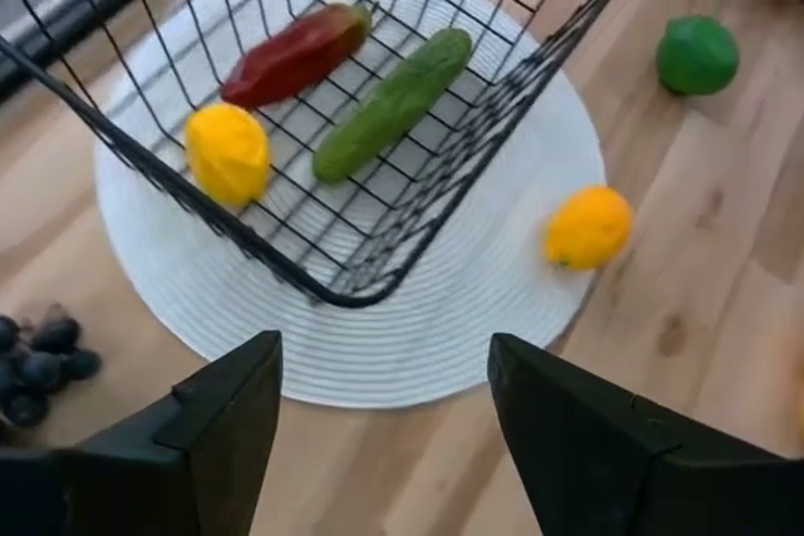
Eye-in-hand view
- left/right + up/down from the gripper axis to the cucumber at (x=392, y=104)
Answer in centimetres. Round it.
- 2 cm to the right, 5 cm up.
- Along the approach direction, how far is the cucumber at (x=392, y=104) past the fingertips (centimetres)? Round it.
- 25 cm.
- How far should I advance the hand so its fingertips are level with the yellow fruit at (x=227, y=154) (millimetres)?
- 202 mm.
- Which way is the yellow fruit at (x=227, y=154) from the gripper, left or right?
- Left.
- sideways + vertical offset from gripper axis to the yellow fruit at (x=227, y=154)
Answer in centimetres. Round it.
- 9 cm to the left, 2 cm up.
